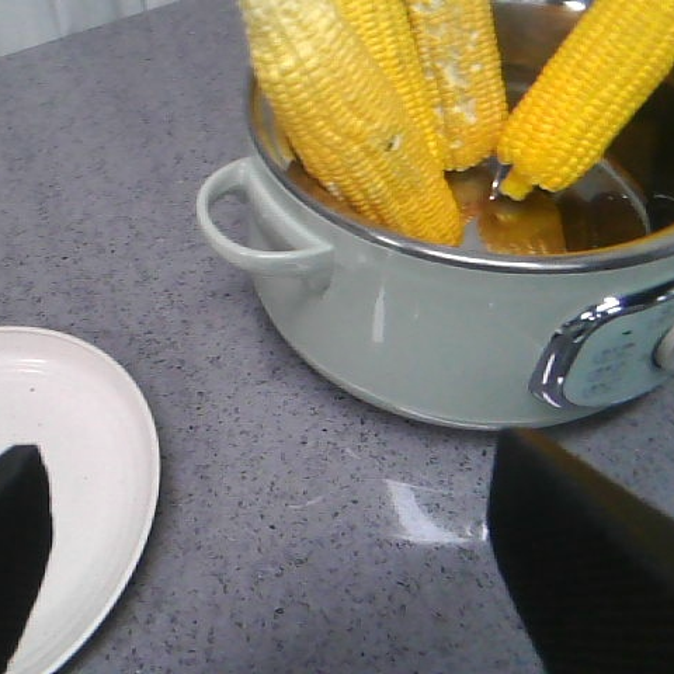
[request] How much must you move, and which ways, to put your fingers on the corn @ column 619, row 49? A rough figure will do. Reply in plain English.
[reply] 17cm to the right, 6cm up and 24cm forward, gripper frame.
